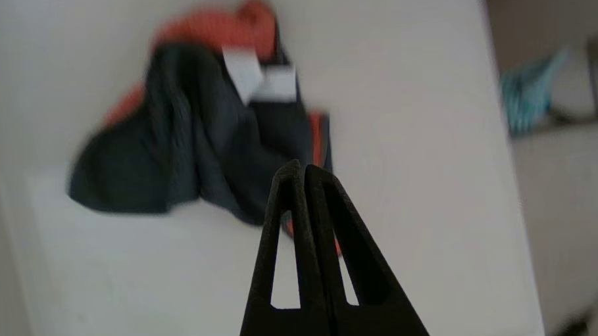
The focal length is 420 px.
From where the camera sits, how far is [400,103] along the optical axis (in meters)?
0.319

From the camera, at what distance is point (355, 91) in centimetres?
31.5

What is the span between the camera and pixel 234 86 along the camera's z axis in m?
0.279

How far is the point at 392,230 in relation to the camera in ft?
1.040

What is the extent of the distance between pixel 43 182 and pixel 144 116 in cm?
9.1

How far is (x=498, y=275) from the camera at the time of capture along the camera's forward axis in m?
0.326

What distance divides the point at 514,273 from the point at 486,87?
143 mm

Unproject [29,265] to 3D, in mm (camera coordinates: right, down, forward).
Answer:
(-192, 69, 286)

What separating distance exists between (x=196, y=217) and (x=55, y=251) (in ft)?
0.338

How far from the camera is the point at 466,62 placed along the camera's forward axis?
1.066 feet

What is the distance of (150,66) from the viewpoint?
26.6cm

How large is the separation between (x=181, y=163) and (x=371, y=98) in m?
0.145

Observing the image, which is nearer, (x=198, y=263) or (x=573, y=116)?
(x=198, y=263)

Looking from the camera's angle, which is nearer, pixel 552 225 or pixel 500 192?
pixel 500 192

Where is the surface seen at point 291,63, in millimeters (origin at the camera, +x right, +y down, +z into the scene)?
(-6, -75, 308)

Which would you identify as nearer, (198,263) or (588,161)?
(198,263)

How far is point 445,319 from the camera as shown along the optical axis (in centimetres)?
32.1

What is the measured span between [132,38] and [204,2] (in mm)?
57

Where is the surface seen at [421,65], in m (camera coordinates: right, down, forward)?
(0.090, -0.075, 0.321)

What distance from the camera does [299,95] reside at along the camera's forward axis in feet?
1.009

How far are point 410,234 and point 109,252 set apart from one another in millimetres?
221
